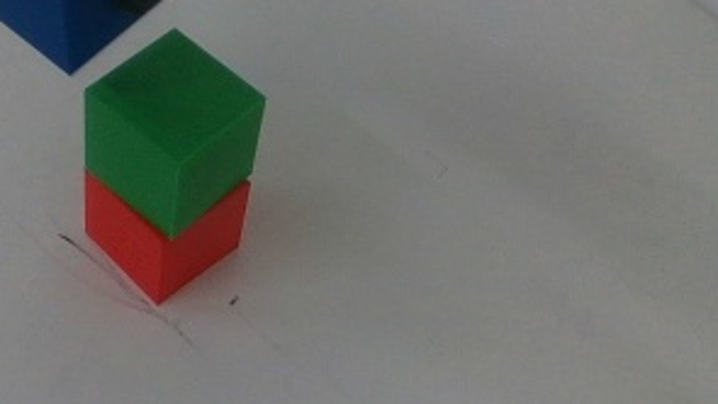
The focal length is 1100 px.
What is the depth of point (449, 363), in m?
0.48
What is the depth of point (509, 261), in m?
0.52
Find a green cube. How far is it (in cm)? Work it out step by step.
Location: (171, 110)
Endpoints: (108, 76), (236, 184)
Span in pixels = sqrt((236 - 108)^2 + (184 - 76)^2) = 167 px
Physical span: about 6.8 cm
Distance = focal length * physical span / span in pixels = 1100 * 6.8 / 167 = 44.8 cm
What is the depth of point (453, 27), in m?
0.60
